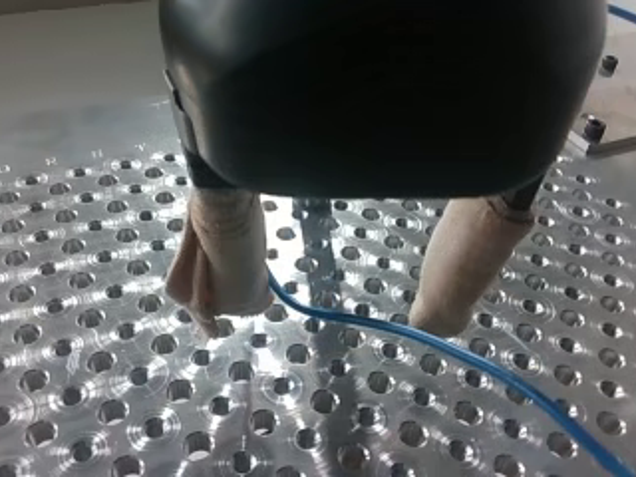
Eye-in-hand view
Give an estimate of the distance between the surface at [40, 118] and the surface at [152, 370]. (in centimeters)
17.4 cm
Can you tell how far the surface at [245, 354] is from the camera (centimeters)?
19.8 cm
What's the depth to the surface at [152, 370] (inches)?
7.5 in
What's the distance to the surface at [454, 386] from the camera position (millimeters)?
194 mm
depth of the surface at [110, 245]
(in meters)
0.235 m
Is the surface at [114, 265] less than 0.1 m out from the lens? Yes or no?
No
